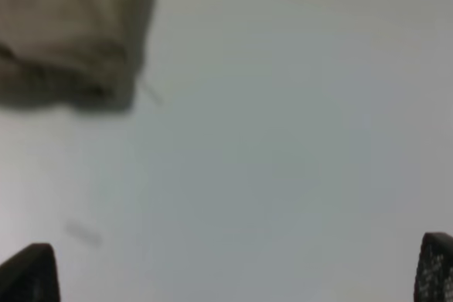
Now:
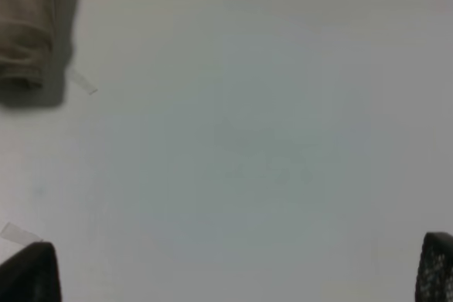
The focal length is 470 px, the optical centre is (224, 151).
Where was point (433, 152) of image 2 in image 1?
out of view
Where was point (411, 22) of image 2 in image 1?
out of view
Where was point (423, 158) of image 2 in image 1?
out of view
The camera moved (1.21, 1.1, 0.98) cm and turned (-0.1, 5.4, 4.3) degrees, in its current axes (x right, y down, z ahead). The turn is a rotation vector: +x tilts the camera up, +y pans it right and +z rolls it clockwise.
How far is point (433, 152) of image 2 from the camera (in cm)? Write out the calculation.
Match in image 1: out of view, so can't triangulate
Estimated depth: about 41.3 cm
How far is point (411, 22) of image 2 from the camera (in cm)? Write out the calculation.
Match in image 1: out of view, so can't triangulate
Estimated depth: about 48.3 cm
